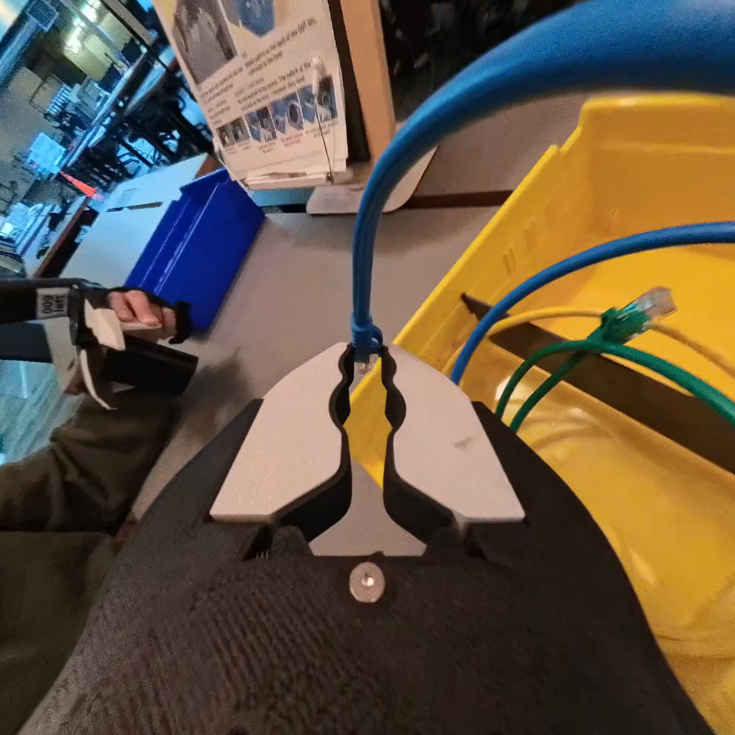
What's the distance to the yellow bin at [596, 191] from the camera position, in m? Estimated at 0.236 metres.
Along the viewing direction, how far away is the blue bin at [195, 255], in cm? The depth is 53.1 centimetres.
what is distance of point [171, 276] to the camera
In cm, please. Roughly 50.9 centimetres.
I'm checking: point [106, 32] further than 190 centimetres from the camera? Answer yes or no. yes
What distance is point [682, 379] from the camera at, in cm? 10.8 centimetres or so.
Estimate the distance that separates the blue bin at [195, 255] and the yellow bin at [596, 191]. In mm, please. Roughly 561 millimetres.
